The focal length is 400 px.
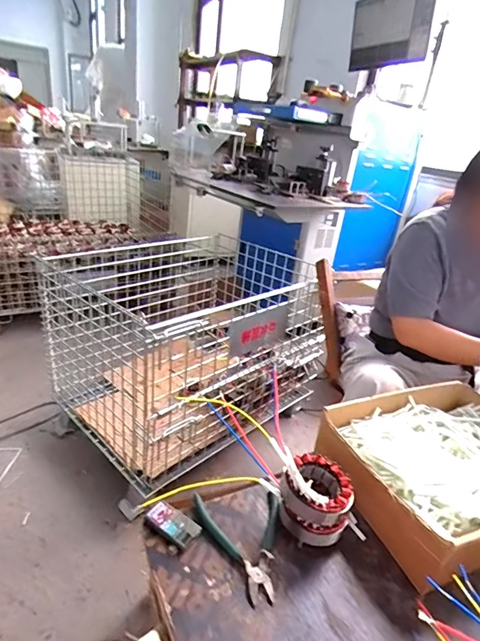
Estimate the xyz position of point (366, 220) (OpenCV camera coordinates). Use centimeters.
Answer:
(62.0, -49.4, 196.6)

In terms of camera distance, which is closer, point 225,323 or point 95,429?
point 225,323

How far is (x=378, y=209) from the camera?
6.359 ft

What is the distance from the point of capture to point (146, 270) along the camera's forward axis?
5.073ft

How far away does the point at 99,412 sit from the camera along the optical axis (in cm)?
118.7

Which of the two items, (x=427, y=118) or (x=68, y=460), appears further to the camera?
(x=427, y=118)

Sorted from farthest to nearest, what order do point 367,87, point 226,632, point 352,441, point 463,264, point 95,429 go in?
point 367,87 → point 95,429 → point 463,264 → point 352,441 → point 226,632

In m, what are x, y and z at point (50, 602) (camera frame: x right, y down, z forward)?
(-0.441, 0.657, 0.931)

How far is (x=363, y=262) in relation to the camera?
2135 millimetres

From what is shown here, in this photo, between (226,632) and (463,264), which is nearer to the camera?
(226,632)

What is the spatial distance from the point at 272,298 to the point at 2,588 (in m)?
0.984

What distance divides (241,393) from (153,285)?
24.65 inches

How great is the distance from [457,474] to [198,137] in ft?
8.548

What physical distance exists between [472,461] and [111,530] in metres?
0.930

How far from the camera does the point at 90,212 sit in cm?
270.6

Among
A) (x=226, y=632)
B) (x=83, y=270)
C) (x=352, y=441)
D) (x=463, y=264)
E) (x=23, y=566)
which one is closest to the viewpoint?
(x=226, y=632)

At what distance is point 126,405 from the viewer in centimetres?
106.6

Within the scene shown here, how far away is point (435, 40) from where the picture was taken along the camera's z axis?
186.2 centimetres

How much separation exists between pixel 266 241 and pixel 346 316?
2.385ft

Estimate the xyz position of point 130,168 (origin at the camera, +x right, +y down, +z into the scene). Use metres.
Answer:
(-0.721, -0.996, 2.624)

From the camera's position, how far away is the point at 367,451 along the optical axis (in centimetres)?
56.3

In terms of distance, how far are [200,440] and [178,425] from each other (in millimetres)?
152

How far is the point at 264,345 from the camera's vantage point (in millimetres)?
1232
